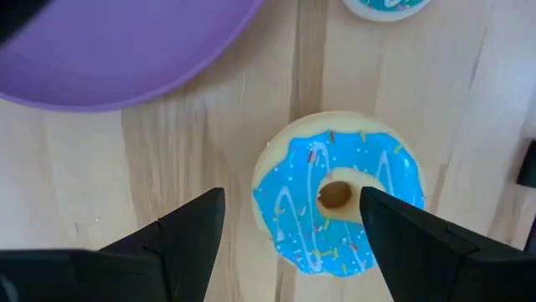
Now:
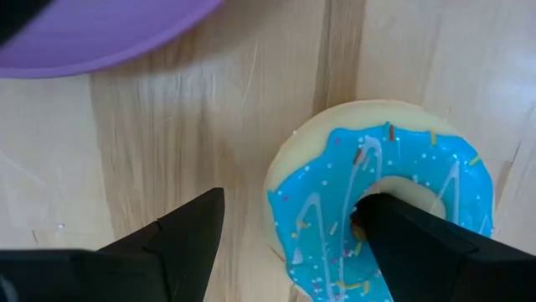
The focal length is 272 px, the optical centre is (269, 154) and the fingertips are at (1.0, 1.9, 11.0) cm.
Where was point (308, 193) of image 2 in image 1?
[280, 187]
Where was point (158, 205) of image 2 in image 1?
[171, 204]
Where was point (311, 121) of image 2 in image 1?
[281, 133]
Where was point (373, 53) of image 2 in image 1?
[332, 80]
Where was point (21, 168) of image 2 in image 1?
[68, 175]
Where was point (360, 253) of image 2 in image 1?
[328, 228]
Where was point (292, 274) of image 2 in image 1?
[279, 249]
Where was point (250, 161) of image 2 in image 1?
[242, 165]
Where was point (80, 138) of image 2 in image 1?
[113, 153]
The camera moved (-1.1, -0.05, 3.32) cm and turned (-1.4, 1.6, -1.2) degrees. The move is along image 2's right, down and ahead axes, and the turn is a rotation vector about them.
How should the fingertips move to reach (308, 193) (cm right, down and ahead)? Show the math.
In image 1: (280, 187)
Lens distortion: small
Without the rotation = (280, 187) rotated by (1.4, -1.6, 1.2) degrees = (272, 180)
Disparity in x = 272 - 308 = -36 px
Pixels from centre = 272 - 269 = 3 px
Depth = (focal length · move right - pixels from centre · move ahead) / disparity = (272 · (-1.1) - 3 · 3.32) / (-36) = (-299.2 - 9.96) / (-36) = -309.16 / (-36) = 8.6 cm
Right of the camera = (x - centre x) · depth / focal length = (308 - 269) · 8.6 / 272 = 1.2 cm
Down from the camera = (y - centre y) · depth / focal length = (193 - 154) · 8.6 / 272 = 1.2 cm
Offset = (right, down, depth) - fingertips = (1.2, 1.2, 8.6) - (1.0, 1.9, 11.0) = (0.2, -0.7, -2.4) cm
Would the fingertips close on that exact spot? maybe
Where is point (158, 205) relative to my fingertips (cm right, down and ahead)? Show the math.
In image 1: (171, 204)
Lens distortion: small, but the parallax is too slight for a reliable depth
Depth ≈ 12.3 cm
Right of the camera = (x - centre x) · depth / focal length = (158 - 269) · 12.3 / 272 = -5.0 cm
Down from the camera = (y - centre y) · depth / focal length = (205 - 154) · 12.3 / 272 = 2.3 cm
Offset = (right, down, depth) - fingertips = (-5.0, 2.3, 12.3) - (1.0, 1.9, 11.0) = (-6.0, 0.4, 1.3) cm
Would the fingertips close on that exact spot? no
